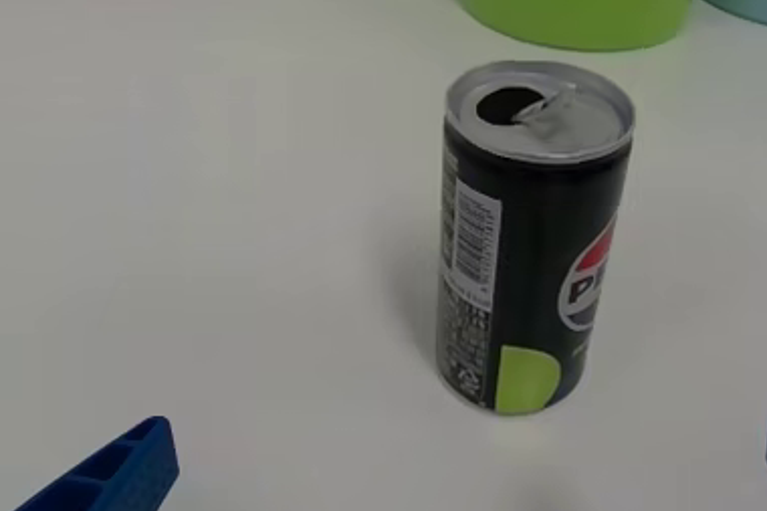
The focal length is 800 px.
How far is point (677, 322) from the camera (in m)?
0.299
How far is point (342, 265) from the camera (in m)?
0.314
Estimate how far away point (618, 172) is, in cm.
21.4
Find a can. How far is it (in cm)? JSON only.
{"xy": [531, 180], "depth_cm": 20.4}
